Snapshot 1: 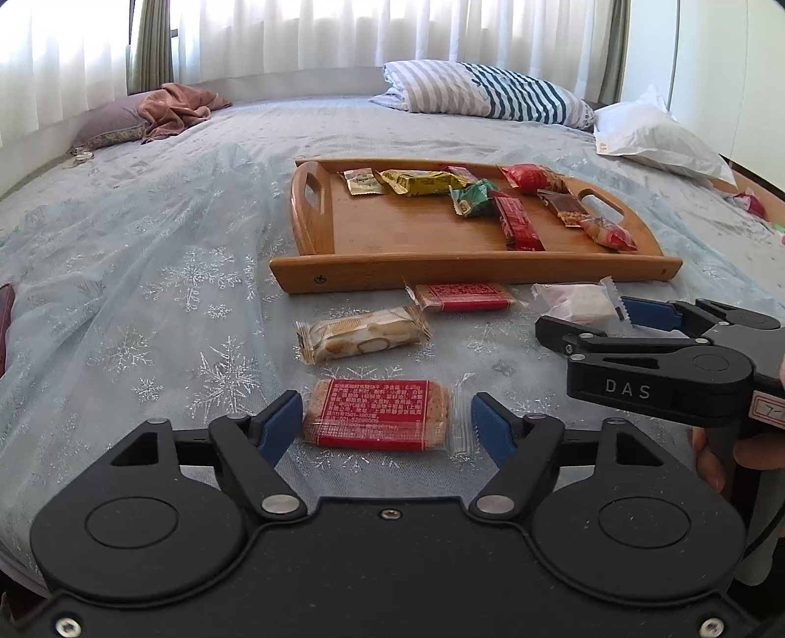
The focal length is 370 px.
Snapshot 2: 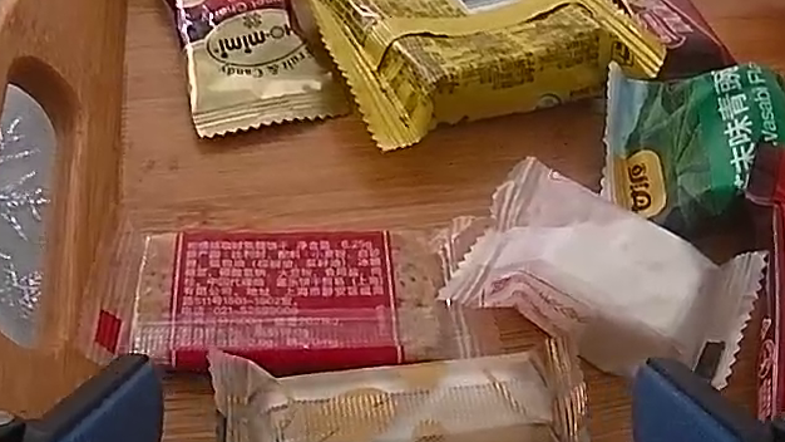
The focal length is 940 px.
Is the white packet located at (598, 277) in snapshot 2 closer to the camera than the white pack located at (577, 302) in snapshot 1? Yes.
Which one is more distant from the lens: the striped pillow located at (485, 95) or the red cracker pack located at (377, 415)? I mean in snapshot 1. The striped pillow.
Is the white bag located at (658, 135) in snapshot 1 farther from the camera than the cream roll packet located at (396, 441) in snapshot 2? Yes.
